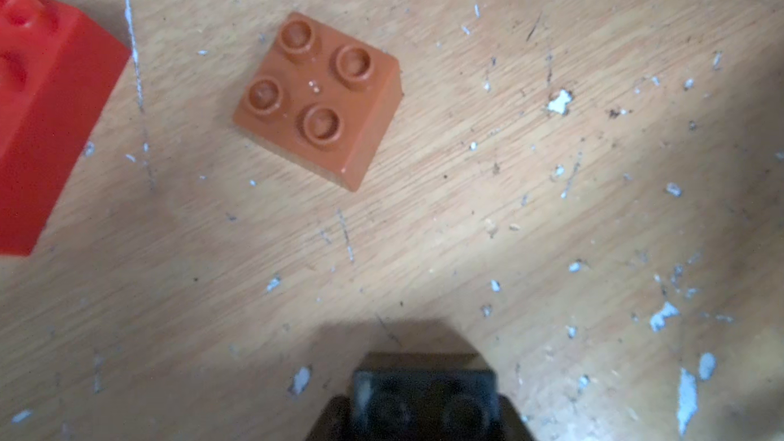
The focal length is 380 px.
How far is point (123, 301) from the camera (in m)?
0.102
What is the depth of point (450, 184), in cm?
10.7
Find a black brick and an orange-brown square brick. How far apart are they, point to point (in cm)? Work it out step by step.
Black brick: pixel (423, 407), depth ≈ 8.1 cm
Orange-brown square brick: pixel (318, 99), depth ≈ 9.2 cm
Gap across the image ≈ 6.9 cm
Depth gap = 9.2 − 8.1 = 1.1 cm
Straight-line distance = √(gap across the image² + depth gap²) = √(6.9² + 1.1²) = 7.0 cm
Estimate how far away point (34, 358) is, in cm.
9.9
